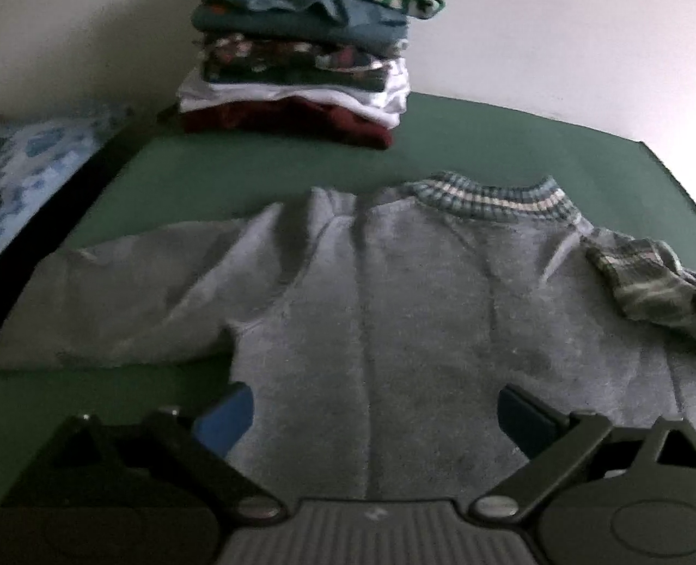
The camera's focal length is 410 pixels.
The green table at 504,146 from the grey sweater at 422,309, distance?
Approximately 31.1 cm.
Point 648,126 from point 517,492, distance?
Approximately 76.8 cm.
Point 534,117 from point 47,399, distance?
Approximately 68.6 cm.
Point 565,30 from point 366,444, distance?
Approximately 62.4 cm.
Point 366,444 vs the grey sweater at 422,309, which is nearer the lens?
Closer: point 366,444
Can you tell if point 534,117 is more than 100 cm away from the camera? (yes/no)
no
